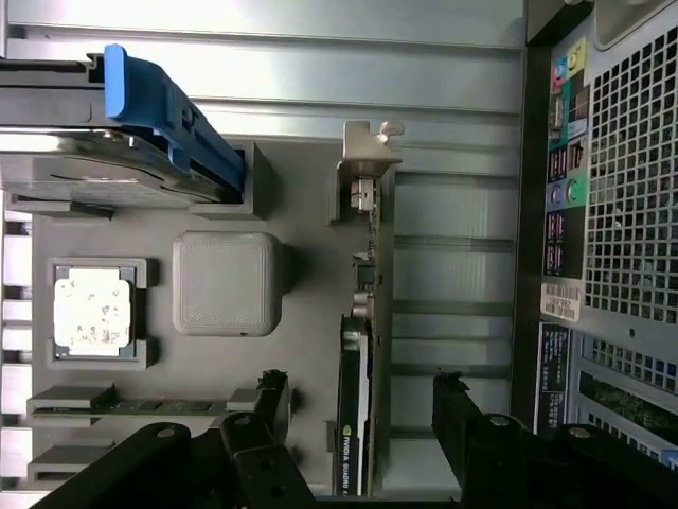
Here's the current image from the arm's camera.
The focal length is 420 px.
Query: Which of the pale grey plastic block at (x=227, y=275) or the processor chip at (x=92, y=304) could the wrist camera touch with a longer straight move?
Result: The processor chip.
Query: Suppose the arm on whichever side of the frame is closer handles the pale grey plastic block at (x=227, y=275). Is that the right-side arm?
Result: No.
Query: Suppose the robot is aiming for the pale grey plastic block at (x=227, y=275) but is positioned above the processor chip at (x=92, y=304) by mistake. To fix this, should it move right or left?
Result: Right.
